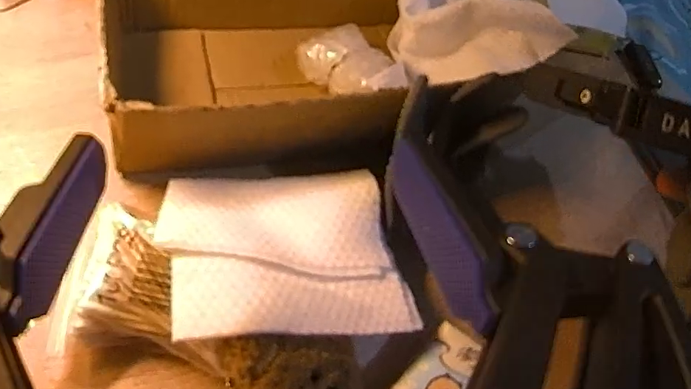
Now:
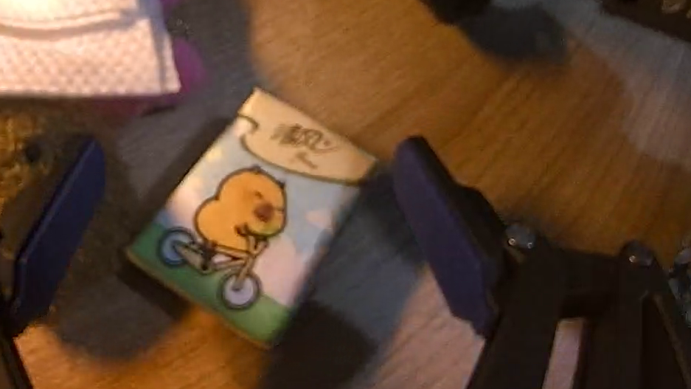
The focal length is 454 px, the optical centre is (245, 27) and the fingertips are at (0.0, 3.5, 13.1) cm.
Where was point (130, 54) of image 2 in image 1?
[388, 301]
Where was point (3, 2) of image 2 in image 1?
[281, 243]
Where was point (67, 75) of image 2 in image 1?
[353, 319]
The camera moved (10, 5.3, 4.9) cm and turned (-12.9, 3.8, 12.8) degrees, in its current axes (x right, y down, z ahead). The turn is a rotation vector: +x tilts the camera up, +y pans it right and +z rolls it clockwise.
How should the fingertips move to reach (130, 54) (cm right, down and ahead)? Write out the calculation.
Match in image 1: (388, 301)
Lens distortion: too large to triangulate
Depth: about 12.6 cm
Right of the camera = (x - centre x) * depth / focal length = (130 - 245) * 12.6 / 454 = -3.2 cm
Down from the camera = (y - centre y) * depth / focal length = (54 - 27) * 12.6 / 454 = 0.7 cm
From the fingertips = (right, down, depth) - fingertips = (-3.2, 0.7, 12.6) - (0.0, 3.5, 13.1) = (-3.2, -2.8, -0.5) cm
Between the fingers? no
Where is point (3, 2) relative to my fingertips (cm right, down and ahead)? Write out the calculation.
Match in image 1: (281, 243)
Lens distortion: too large to triangulate
Depth: about 13.9 cm
Right of the camera: about -8.3 cm
Down from the camera: about -0.8 cm
From the fingertips = (right, down, depth) - fingertips = (-8.3, -0.8, 13.9) - (0.0, 3.5, 13.1) = (-8.3, -4.3, 0.8) cm
Between the fingers? no
